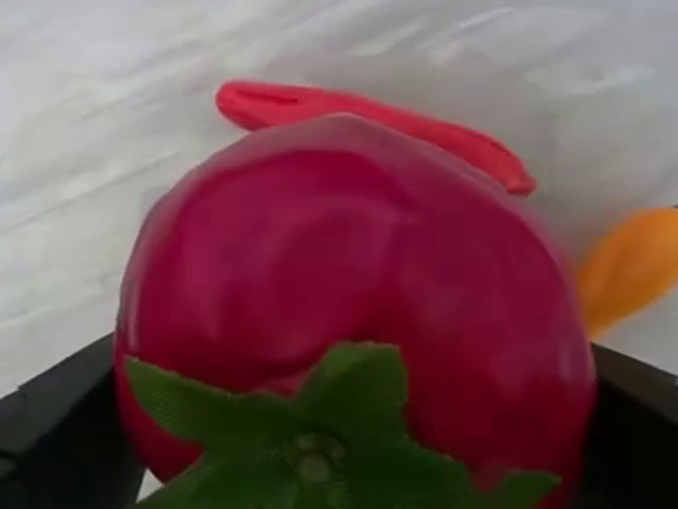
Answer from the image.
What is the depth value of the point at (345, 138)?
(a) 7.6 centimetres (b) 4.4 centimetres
(a) 7.6 centimetres

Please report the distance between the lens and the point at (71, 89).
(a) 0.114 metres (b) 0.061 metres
(a) 0.114 metres

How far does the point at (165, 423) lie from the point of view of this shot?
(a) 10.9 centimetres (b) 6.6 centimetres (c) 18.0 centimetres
(b) 6.6 centimetres

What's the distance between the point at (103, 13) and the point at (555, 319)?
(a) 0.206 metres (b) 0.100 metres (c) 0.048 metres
(b) 0.100 metres

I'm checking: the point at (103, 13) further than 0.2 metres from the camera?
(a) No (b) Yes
(a) No

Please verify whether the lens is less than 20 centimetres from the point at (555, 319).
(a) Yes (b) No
(a) Yes

